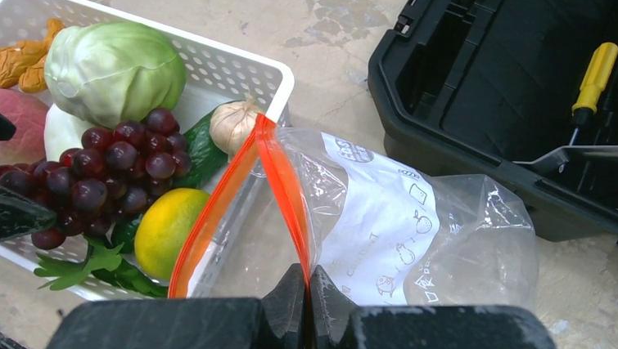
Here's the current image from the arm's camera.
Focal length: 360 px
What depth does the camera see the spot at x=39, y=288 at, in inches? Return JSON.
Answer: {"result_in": 12.4}
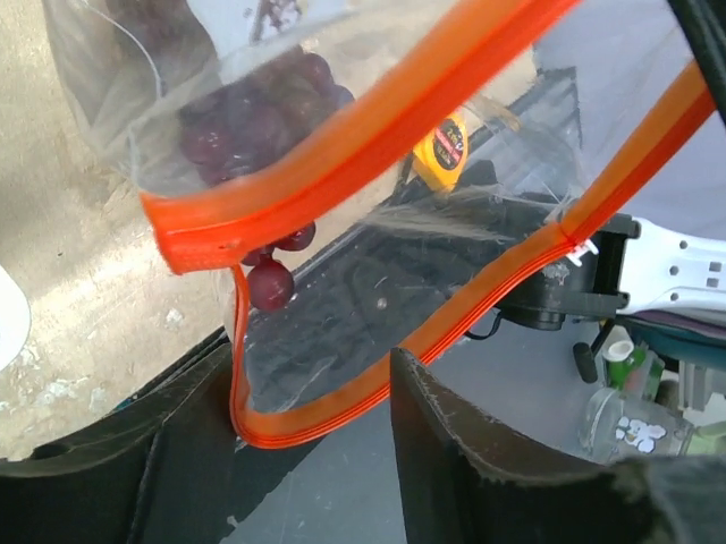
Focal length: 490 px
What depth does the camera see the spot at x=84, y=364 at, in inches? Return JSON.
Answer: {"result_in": 9.7}
